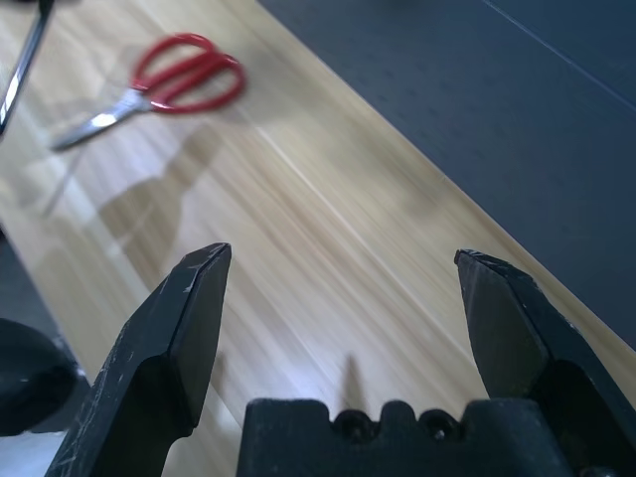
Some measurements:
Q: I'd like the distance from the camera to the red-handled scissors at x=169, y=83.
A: 13.3 inches
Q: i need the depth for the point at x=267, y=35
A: 15.0 inches
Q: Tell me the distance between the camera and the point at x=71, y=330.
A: 9.3 inches
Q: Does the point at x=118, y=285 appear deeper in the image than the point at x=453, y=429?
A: Yes
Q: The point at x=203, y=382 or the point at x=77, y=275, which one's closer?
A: The point at x=203, y=382
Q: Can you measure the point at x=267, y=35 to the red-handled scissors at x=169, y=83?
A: 4.3 inches
